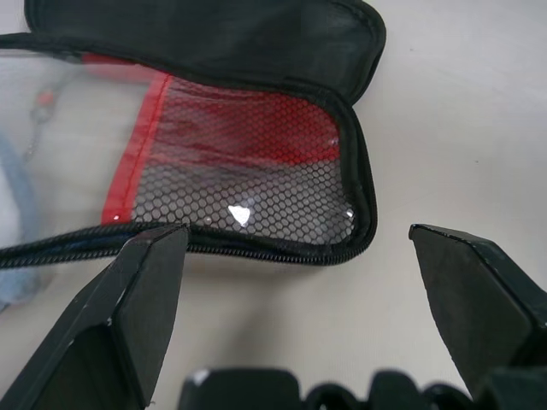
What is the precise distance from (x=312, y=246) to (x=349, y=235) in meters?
0.019

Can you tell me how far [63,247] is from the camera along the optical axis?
4.08 inches

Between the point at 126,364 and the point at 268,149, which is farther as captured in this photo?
the point at 268,149

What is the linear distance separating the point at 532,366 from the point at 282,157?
125mm

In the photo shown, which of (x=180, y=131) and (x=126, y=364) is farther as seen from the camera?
(x=180, y=131)

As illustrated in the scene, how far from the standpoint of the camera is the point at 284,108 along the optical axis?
180 millimetres

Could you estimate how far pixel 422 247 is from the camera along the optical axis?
3.85 inches

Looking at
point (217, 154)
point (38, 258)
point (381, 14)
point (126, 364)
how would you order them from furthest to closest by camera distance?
point (381, 14) > point (217, 154) > point (38, 258) > point (126, 364)

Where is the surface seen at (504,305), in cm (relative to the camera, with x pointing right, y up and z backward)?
(4.4, -1.9, -6.4)

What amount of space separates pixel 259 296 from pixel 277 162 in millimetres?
63

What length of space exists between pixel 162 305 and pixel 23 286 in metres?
0.085

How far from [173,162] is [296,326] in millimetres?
90

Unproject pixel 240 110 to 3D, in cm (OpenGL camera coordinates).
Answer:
(-1.8, 5.1, -17.9)

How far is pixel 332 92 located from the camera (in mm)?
185

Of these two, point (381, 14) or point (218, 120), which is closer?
point (218, 120)

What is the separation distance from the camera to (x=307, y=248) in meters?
0.130

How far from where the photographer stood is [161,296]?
77mm

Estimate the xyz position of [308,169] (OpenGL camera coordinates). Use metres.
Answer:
(0.016, 0.018, -0.163)

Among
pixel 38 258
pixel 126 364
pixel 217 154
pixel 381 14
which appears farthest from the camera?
pixel 381 14

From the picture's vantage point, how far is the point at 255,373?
0.057 meters

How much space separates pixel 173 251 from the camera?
0.296 feet

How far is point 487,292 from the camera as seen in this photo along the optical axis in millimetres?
68

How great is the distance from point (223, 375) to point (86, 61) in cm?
19.5
